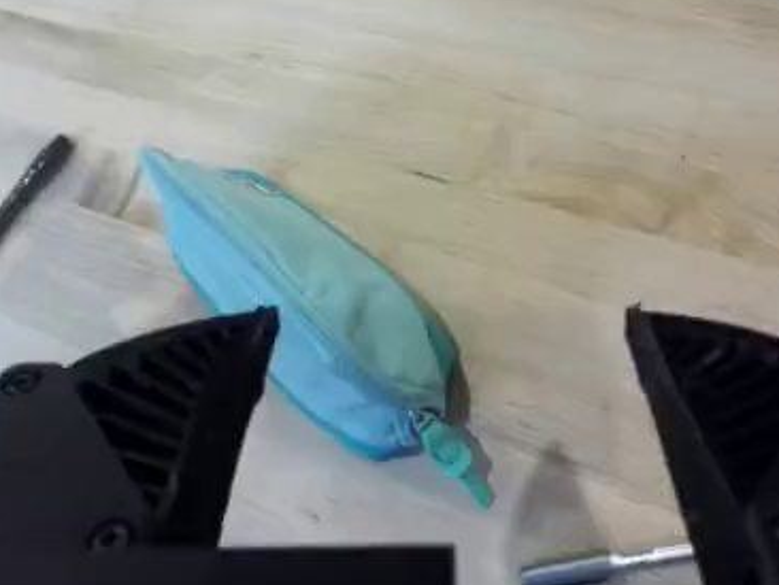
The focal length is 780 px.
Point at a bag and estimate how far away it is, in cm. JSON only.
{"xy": [313, 315], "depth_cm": 36.9}
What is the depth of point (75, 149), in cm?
58.4
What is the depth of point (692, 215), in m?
0.430
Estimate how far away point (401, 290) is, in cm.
42.1
